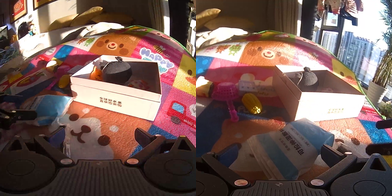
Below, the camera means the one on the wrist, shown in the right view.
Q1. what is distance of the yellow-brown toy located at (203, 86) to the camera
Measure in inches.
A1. I'd estimate 11.0 in.

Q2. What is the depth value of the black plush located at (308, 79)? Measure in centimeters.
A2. 33.4 cm.

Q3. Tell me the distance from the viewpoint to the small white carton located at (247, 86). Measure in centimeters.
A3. I'd say 33.7 cm.

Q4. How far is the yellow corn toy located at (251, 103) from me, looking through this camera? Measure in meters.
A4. Around 0.270 m.

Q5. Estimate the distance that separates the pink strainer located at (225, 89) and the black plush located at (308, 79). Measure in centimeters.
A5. Straight line: 22.0 cm.

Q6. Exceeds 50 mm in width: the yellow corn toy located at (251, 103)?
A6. No.

